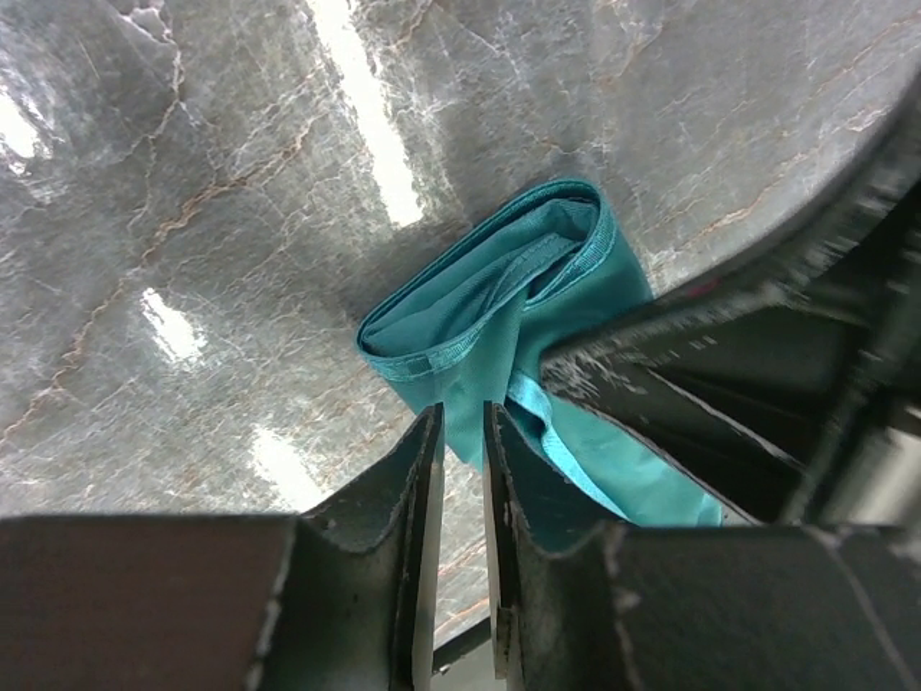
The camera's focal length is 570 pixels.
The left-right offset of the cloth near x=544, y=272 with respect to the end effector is 2.3 centimetres right.
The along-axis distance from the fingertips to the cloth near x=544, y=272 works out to 3.5 centimetres.
